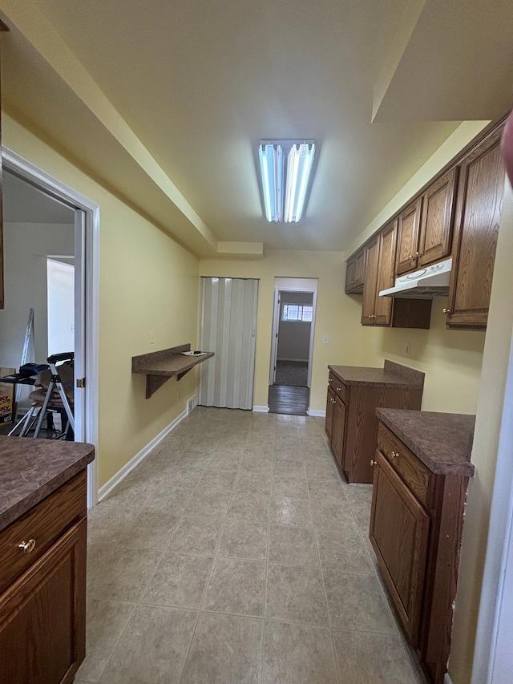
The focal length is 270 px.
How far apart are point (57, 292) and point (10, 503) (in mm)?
3796

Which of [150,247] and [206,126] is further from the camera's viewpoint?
[150,247]

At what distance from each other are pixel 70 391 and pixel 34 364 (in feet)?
2.89

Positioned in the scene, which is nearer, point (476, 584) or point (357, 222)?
point (476, 584)

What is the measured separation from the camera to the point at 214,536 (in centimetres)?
174

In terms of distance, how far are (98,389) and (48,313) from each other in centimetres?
231

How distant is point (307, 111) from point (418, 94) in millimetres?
552

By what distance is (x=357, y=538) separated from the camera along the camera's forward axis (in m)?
1.79

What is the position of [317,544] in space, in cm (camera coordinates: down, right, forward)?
(129, 39, 172)

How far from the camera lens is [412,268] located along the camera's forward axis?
1893mm

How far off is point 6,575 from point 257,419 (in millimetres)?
3307

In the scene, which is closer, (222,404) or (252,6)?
(252,6)

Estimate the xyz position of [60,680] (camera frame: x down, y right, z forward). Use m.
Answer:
(1.15, -0.67, 0.92)

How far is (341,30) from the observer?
100 centimetres

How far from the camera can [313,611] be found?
131 cm

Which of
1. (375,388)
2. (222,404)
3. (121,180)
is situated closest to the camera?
(121,180)

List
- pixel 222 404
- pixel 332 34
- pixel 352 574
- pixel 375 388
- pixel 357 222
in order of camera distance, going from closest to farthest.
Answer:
1. pixel 332 34
2. pixel 352 574
3. pixel 375 388
4. pixel 357 222
5. pixel 222 404

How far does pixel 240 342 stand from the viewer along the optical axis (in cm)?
417

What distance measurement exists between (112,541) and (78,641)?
71cm

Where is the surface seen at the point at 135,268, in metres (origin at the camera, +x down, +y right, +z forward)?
(-0.64, -1.05, 2.33)

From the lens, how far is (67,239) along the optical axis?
332cm

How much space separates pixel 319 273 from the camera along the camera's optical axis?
3.96 meters

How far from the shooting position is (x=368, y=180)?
6.64 ft
